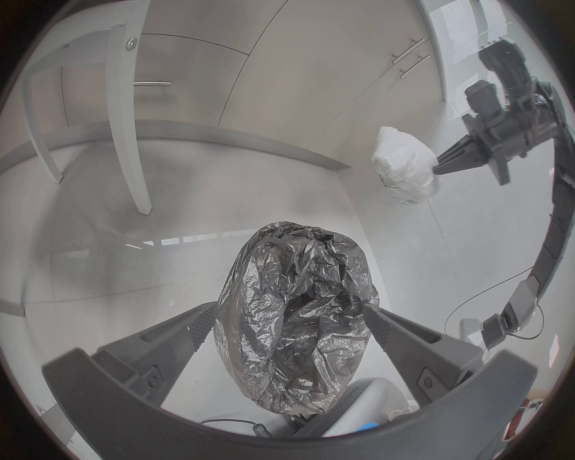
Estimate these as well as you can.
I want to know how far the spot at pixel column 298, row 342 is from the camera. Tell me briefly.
Maybe 0.189 m.
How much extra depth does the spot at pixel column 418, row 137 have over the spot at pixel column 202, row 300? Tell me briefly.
Roughly 0.265 m farther from the camera.
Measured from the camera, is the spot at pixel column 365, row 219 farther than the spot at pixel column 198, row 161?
Yep.
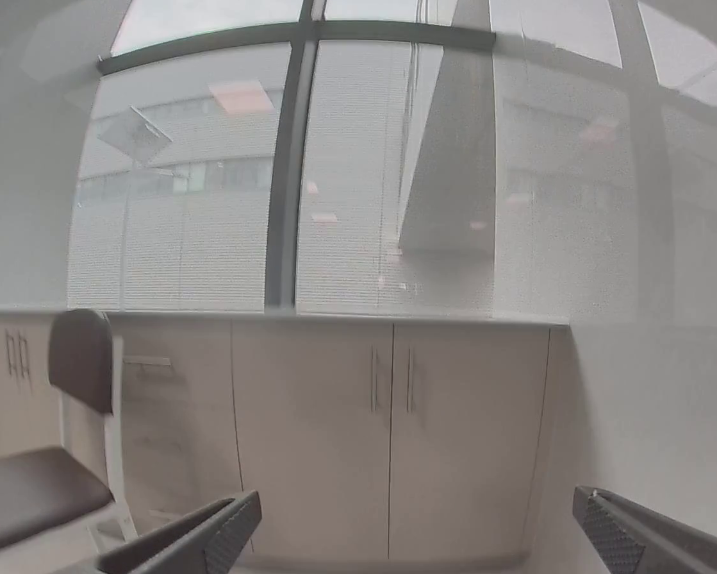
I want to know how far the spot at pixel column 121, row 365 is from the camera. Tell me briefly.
Maybe 0.598 m.
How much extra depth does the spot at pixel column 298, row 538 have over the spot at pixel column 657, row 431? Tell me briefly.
Roughly 0.380 m farther from the camera.
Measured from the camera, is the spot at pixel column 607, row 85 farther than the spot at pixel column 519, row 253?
Nope.
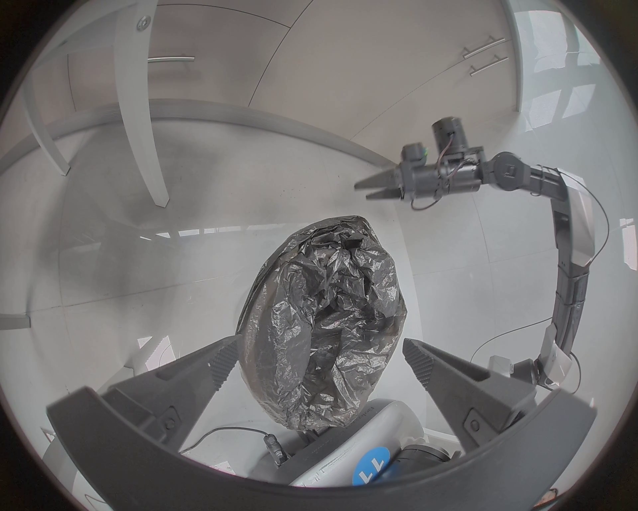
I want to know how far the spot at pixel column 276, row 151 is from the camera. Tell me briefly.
Maybe 0.503 m.
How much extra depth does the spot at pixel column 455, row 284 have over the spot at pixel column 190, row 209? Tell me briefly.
Roughly 0.359 m farther from the camera.
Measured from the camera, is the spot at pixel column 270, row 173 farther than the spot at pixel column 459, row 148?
Yep.
